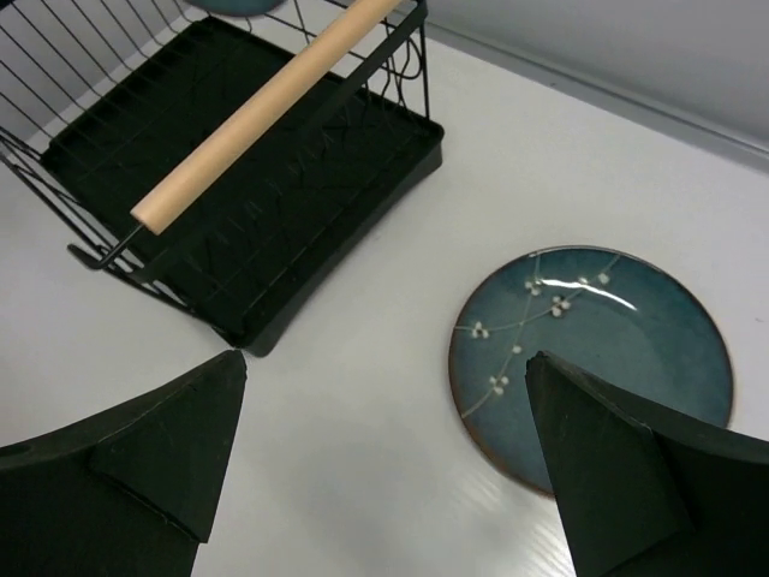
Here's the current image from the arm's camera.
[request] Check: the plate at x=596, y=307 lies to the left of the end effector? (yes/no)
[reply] no
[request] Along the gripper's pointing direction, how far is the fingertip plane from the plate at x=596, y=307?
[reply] approx. 0.173 m
